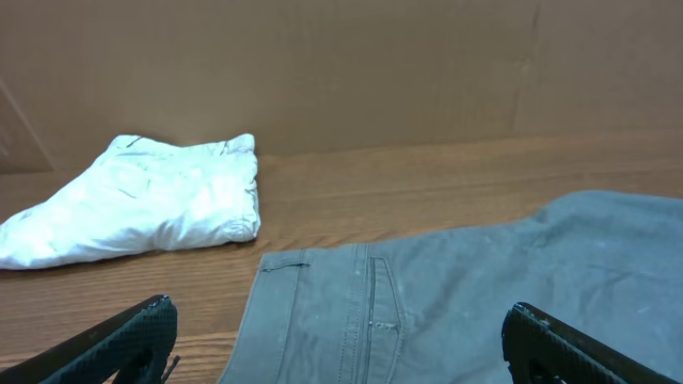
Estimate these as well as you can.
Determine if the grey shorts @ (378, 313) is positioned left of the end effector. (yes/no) No.
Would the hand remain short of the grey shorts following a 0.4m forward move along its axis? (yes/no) No.
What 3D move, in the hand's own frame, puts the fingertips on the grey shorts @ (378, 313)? Right 0.032m; down 0.158m; forward 0.158m.
